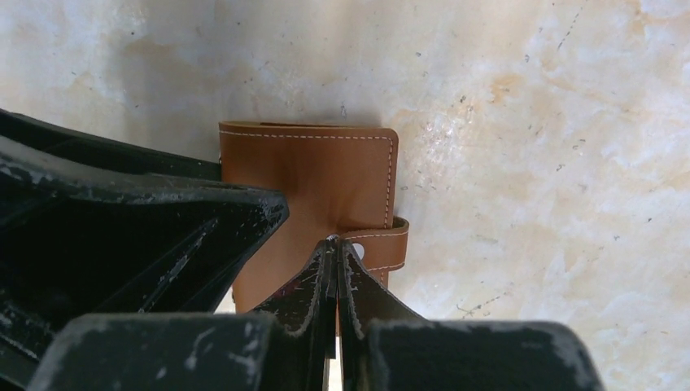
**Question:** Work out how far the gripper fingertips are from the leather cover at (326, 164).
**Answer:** 1.4 in

